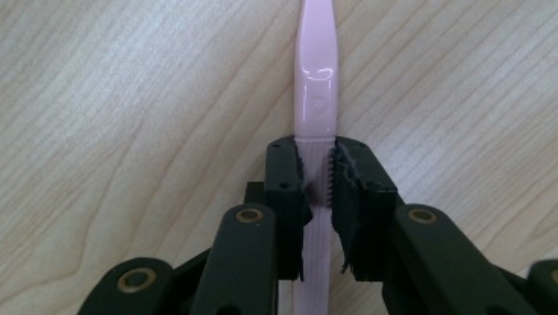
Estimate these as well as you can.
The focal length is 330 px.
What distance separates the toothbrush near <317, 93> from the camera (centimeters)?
Roughly 9.0 cm.
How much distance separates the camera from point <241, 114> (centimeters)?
Roughly 10.1 cm.
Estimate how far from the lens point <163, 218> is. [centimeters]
Roughly 10.8 cm.
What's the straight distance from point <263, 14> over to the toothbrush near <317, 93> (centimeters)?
Roughly 2.8 cm.
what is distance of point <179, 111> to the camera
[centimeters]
Roughly 9.9 cm.
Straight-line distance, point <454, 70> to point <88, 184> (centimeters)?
Roughly 11.9 cm.
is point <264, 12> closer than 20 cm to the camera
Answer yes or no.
Yes.
